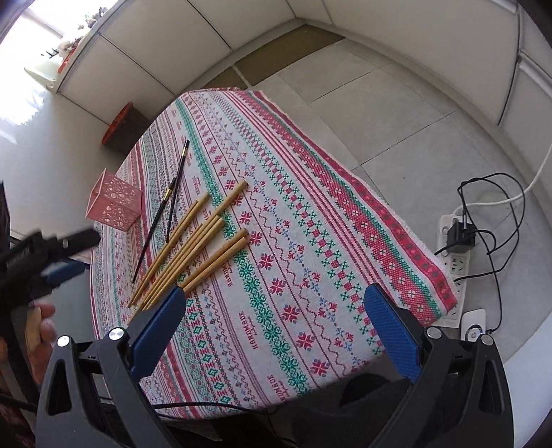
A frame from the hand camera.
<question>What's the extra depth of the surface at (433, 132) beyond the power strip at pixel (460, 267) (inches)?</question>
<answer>4.7 inches.</answer>
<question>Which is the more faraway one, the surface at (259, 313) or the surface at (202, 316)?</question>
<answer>The surface at (202, 316).</answer>
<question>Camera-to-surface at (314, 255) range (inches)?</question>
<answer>7.6 inches.</answer>
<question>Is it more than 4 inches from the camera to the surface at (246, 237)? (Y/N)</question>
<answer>Y.</answer>
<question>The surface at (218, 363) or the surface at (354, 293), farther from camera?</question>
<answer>The surface at (218, 363).</answer>
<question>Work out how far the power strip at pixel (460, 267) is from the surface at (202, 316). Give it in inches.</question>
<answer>16.9 inches.</answer>
